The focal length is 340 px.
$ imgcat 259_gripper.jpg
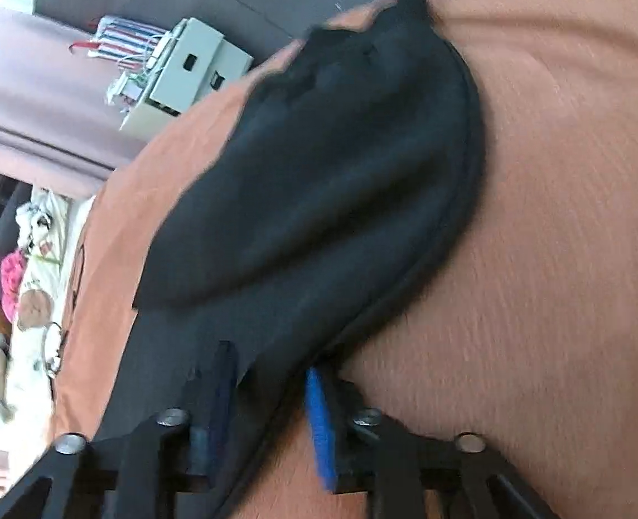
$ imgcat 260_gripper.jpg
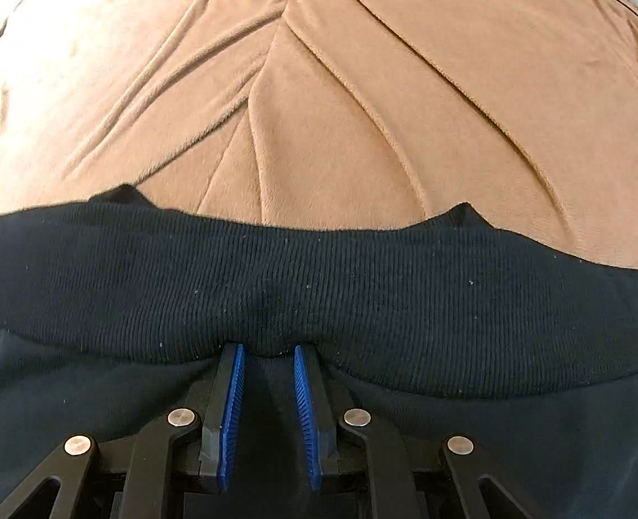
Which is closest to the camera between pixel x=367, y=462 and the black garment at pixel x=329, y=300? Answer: pixel x=367, y=462
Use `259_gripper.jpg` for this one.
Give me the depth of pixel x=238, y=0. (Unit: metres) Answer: 1.063
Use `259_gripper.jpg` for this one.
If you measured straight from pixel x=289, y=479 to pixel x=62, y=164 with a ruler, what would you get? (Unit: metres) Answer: 1.411
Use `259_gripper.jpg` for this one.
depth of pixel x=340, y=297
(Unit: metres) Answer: 0.110
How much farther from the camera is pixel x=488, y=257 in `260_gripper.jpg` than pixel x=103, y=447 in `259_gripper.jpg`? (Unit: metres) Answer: 0.072
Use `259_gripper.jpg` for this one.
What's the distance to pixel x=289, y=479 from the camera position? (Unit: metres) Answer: 0.101
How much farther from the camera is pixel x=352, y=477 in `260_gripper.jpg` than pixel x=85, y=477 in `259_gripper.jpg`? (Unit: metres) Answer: 0.022
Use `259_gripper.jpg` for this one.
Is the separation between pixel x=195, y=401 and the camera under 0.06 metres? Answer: No.
